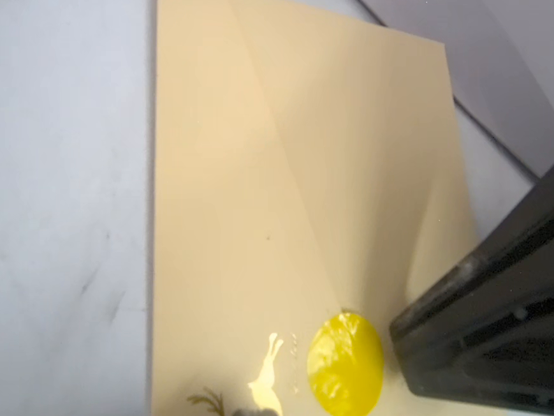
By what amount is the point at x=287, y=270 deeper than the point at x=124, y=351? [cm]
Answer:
~2.0 cm
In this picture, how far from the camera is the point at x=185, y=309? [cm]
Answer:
~10.1 cm
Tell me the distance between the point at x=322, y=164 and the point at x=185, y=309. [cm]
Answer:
~5.5 cm
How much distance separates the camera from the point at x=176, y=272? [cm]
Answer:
~10.2 cm
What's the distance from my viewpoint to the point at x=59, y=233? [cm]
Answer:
~9.3 cm
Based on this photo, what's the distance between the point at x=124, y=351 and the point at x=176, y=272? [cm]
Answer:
~2.0 cm
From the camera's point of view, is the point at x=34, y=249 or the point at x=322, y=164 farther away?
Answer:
the point at x=322, y=164
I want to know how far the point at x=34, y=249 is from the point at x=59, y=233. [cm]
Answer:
~0.6 cm
